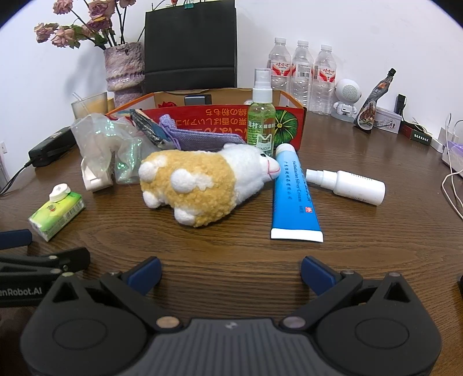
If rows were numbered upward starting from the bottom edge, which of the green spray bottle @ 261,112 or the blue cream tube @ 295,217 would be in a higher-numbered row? The green spray bottle.
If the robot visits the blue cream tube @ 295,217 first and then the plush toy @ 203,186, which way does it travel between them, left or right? Left.
